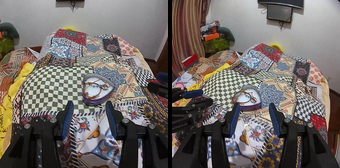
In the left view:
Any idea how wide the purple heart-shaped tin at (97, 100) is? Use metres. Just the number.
0.088
